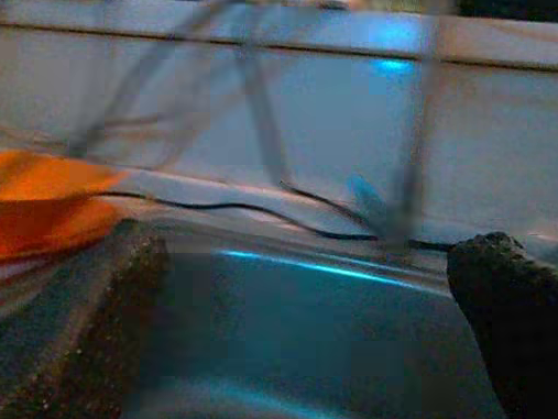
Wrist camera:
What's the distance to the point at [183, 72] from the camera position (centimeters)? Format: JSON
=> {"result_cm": 47.9}
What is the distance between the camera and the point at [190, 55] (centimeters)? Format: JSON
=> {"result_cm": 47.1}
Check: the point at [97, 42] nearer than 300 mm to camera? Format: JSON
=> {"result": false}
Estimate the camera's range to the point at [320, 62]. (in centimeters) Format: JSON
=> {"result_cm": 43.3}
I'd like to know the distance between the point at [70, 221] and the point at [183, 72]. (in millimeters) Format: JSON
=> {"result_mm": 209}
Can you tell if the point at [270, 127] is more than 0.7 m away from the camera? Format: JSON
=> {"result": false}
